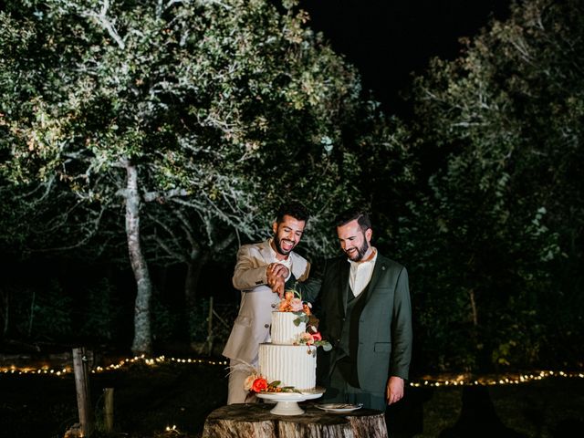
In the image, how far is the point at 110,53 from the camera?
10992 mm

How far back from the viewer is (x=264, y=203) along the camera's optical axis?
40.4 feet

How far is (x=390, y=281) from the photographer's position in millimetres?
4777

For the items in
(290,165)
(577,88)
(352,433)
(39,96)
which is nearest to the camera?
(352,433)

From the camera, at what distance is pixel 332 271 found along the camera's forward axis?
499cm

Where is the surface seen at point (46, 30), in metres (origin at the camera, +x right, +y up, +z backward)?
(-4.23, 3.24, -11.38)

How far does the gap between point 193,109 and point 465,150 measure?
1060cm

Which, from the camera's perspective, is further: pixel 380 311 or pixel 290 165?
pixel 290 165

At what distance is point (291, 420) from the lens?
4.05 m

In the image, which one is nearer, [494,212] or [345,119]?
[494,212]

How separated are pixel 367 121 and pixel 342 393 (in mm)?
14486

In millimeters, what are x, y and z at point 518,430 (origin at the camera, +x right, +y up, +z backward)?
(2878, -2681, -8398)

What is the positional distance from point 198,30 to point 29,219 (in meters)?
5.36

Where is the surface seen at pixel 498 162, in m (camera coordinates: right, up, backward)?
(5.98, 1.62, -19.14)

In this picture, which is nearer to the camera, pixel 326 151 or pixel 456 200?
pixel 456 200

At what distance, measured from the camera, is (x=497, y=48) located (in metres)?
20.4

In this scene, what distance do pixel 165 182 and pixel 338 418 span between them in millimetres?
8135

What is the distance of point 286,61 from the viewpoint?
12930 millimetres

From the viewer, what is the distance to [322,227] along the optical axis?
43.6ft

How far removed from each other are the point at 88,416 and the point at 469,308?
7313mm

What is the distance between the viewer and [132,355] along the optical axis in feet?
44.0

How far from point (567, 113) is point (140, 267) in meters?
12.0

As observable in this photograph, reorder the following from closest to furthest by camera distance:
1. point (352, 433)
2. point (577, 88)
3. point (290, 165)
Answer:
1. point (352, 433)
2. point (290, 165)
3. point (577, 88)
